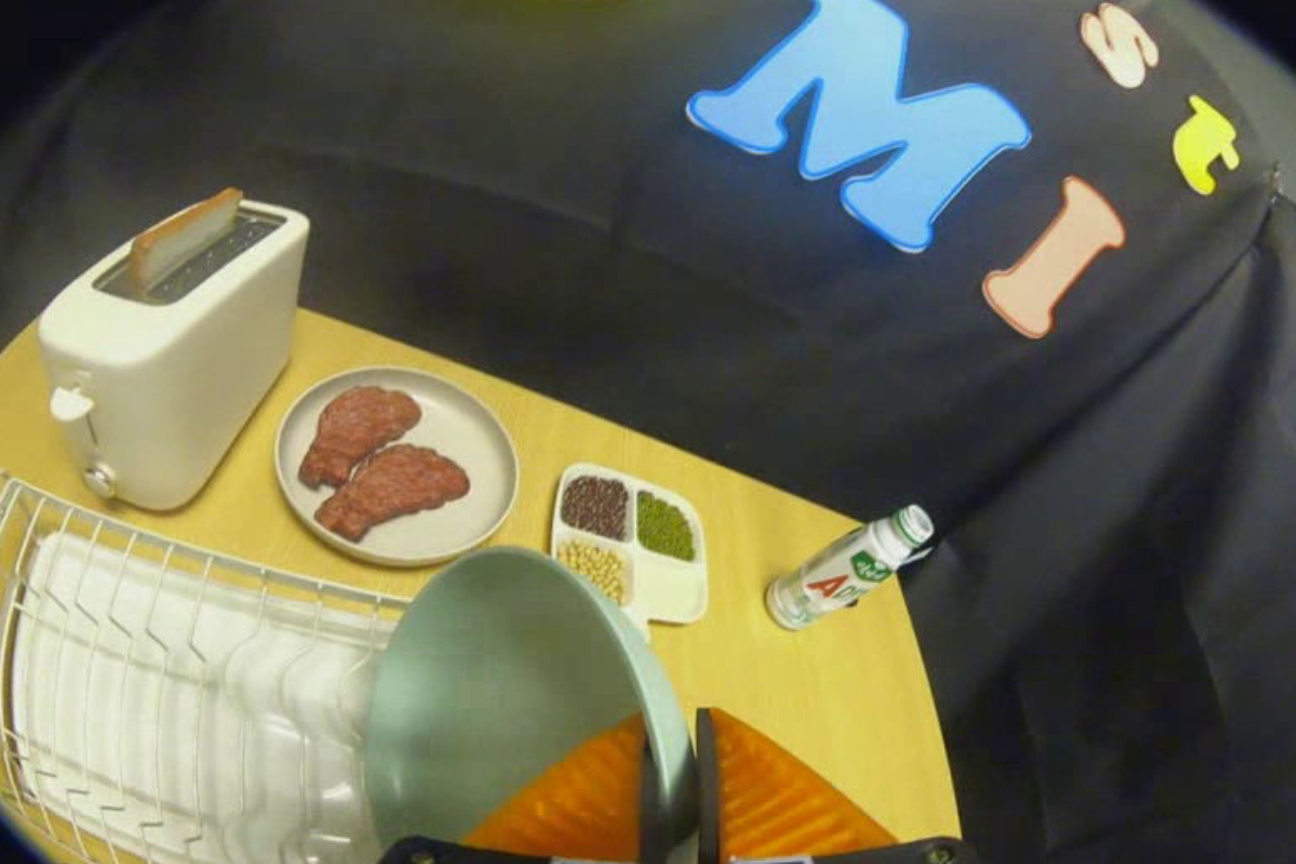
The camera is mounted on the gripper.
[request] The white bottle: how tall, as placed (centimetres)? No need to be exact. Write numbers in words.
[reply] nineteen centimetres
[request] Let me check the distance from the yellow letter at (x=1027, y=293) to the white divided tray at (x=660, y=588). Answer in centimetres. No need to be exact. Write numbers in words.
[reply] sixty-seven centimetres
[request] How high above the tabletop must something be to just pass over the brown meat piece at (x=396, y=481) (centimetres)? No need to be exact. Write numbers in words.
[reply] two centimetres
